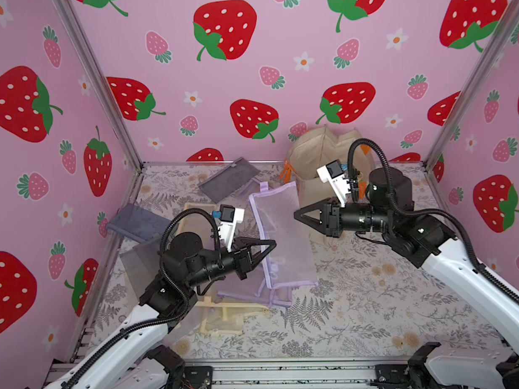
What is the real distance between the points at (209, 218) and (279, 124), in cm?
64.1
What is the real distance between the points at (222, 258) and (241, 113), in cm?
64.7
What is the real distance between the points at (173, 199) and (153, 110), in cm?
32.6
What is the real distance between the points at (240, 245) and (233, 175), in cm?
61.6
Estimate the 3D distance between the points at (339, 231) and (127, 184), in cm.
95.6
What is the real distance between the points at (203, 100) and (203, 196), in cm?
34.0
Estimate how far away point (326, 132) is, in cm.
102.0
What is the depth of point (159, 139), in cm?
119.2
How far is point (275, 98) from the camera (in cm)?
105.4
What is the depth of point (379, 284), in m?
0.922
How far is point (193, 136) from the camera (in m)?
1.177
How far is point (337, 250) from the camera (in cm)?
99.4
